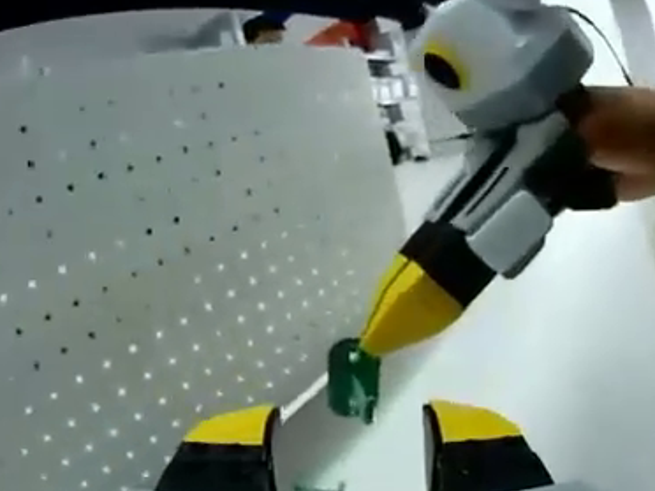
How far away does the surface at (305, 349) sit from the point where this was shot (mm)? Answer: 388 millimetres
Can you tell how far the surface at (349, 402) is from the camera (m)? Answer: 0.169 metres
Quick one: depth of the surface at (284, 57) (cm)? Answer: 36.0 centimetres
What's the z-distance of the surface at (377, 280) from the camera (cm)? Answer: 48.3 centimetres
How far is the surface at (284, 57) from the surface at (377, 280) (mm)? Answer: 296 millimetres
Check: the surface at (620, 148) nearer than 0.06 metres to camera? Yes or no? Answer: no
